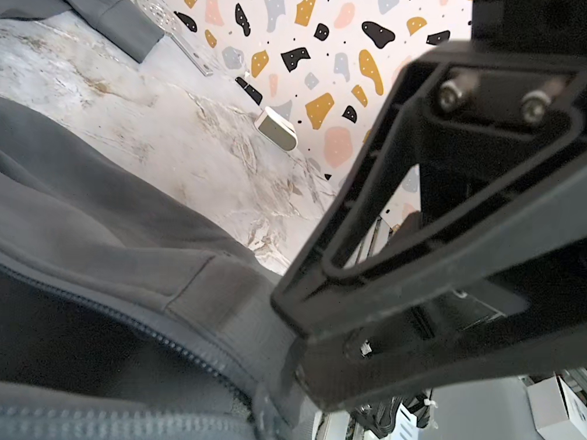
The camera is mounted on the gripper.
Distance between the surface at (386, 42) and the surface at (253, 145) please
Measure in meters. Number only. 0.266
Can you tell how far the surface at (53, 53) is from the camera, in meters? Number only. 0.370
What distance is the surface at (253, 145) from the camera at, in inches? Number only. 21.3
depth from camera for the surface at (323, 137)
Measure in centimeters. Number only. 70.6
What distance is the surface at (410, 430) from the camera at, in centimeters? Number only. 39.2
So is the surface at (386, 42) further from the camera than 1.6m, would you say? Nope.
